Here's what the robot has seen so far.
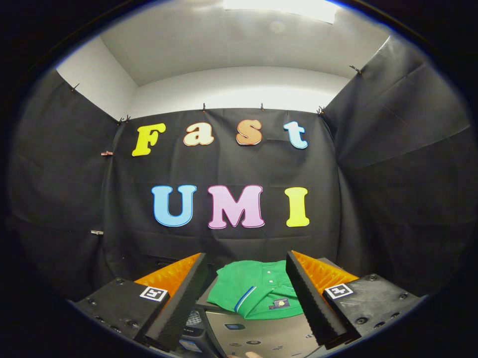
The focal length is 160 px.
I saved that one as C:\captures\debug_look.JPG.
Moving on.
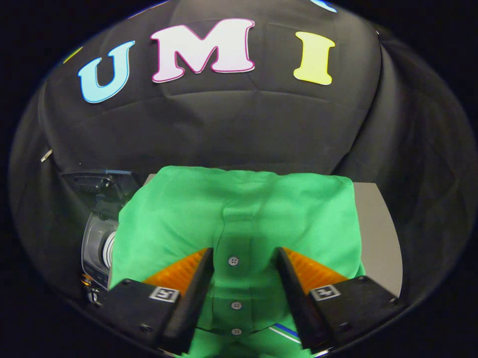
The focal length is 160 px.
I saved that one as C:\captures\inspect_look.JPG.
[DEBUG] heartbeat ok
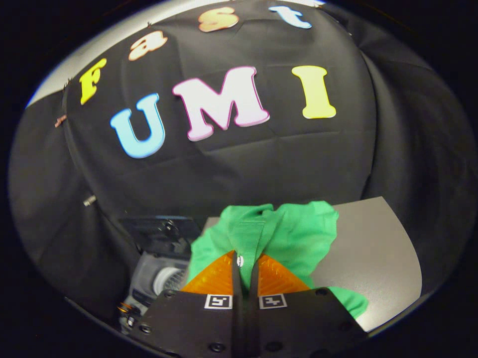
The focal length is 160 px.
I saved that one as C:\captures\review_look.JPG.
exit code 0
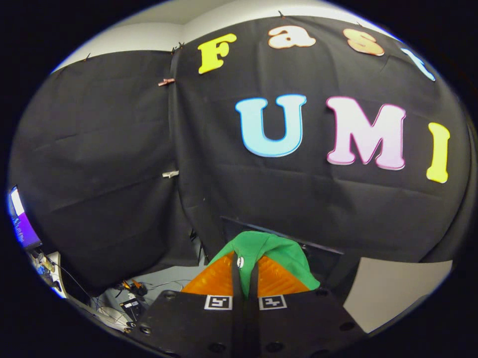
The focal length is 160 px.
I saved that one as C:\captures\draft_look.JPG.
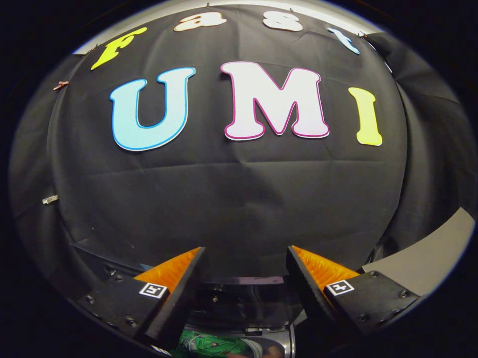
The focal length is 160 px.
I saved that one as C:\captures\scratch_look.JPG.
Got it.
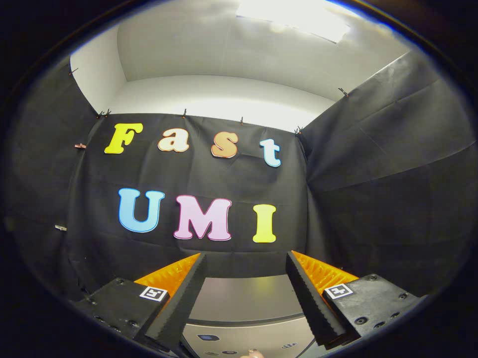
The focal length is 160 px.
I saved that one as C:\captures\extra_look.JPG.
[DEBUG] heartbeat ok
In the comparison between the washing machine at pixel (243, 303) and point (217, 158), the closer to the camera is the washing machine at pixel (243, 303).
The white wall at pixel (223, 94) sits 160.4 cm from the camera.
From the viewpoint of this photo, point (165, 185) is 99.5 cm away.
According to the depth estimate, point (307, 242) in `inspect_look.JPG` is 13.6 cm from the camera.
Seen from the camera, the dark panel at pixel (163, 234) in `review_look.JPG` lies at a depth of 44.2 cm.
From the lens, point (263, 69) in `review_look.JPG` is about 52.4 cm away.
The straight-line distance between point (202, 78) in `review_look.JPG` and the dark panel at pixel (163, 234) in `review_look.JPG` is 69.4 cm.
